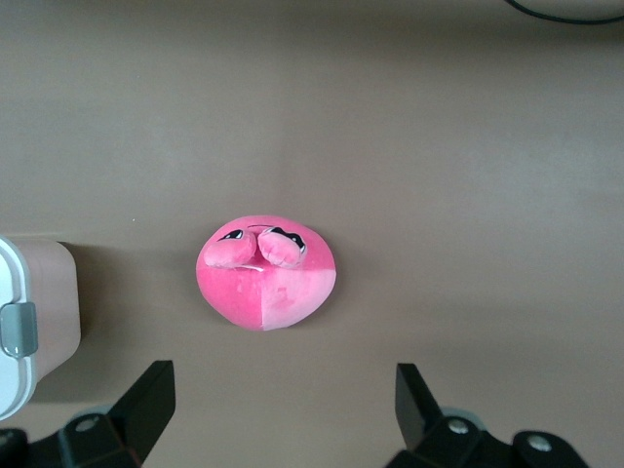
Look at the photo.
(1) If the lid should be pushed away from the toy, do the fingers go on its left or right side in the camera image?
Options: left | right
Solution: right
(2) Would it be false to say the toy is to the left of the lid from the camera's view?
Options: no | yes
Solution: yes
